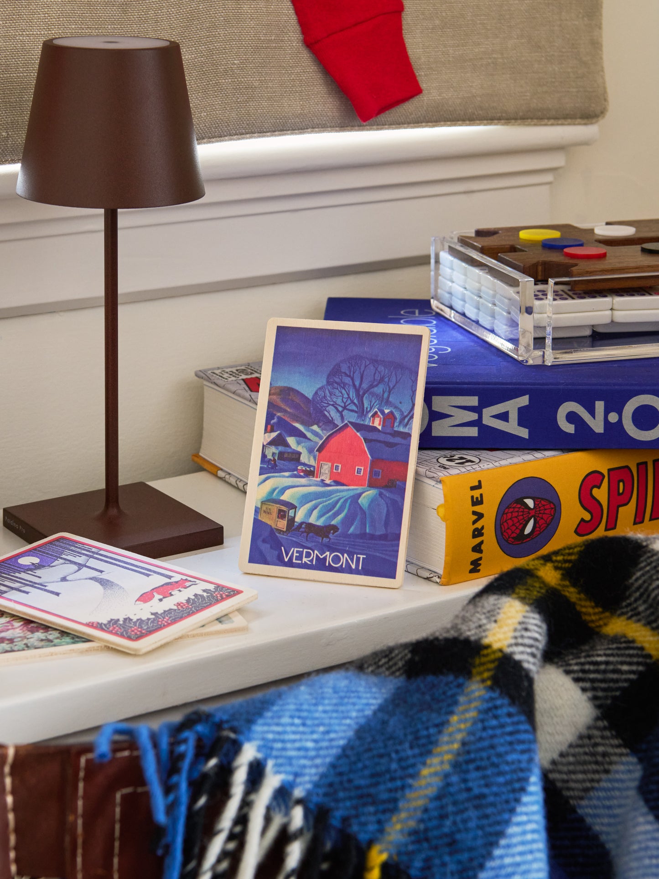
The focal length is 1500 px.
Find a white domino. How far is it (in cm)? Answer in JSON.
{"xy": [569, 300], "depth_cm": 94.1}
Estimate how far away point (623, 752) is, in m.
0.704
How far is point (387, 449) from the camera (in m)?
0.896
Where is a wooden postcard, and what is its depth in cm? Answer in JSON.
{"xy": [334, 451], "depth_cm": 90.4}
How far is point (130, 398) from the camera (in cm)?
107.0
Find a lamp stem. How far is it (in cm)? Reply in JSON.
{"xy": [111, 363], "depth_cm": 92.0}
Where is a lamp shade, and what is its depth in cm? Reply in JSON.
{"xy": [111, 126], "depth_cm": 83.2}
